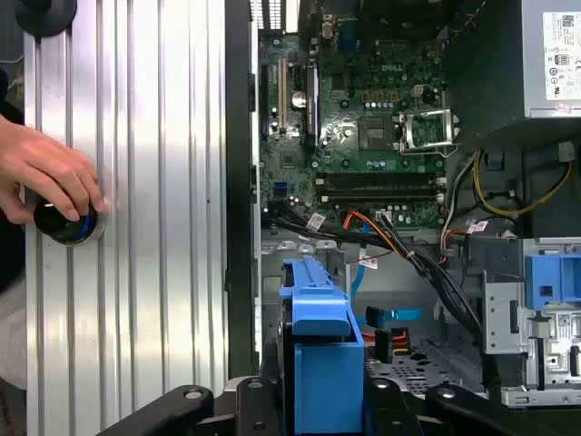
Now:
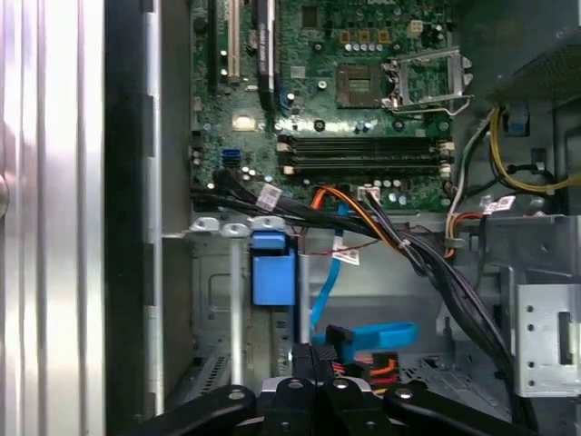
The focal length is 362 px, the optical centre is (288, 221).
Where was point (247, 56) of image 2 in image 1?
[291, 111]
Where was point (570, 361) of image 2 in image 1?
[517, 331]
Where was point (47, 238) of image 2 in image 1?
[136, 248]
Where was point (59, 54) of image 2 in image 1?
[144, 107]
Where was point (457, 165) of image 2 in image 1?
[449, 193]
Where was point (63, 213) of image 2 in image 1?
[148, 230]
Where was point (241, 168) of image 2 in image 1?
[288, 196]
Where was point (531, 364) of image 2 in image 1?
[493, 333]
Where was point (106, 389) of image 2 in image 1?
[230, 348]
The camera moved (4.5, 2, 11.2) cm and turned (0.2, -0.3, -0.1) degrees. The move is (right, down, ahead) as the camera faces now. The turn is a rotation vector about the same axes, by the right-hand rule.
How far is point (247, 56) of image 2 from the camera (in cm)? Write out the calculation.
In image 1: (291, 111)
Lens distortion: small
Corrected for the turn = (291, 111) rotated by (-0.2, 0.3, 0.1) degrees = (293, 112)
Disparity in y = 112 - 56 = 56 px
Pixels from centre = 112 - 221 = -109 px
Depth = (focal length * move down - pixels from centre * move ahead) / disparity = (362 * 2 - (-109) * 11.2) / 56 = (724 - (-1220.8)) / 56 = 1944.8 / 56 = 34.7 cm
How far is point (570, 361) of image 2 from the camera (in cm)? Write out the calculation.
In image 1: (517, 331)
Lens distortion: small
Corrected for the turn = (517, 331) rotated by (-0.2, 0.3, 0.1) degrees = (520, 333)
Disparity in x = 520 - 570 = -50 px
Pixels from centre = 520 - 288 = 232 px
Depth = (focal length * move right - pixels from centre * move ahead) / disparity = (362 * 4.5 - 232 * 11.2) / (-50) = (1629 - 2598.4) / (-50) = -969.4 / (-50) = 19.4 cm
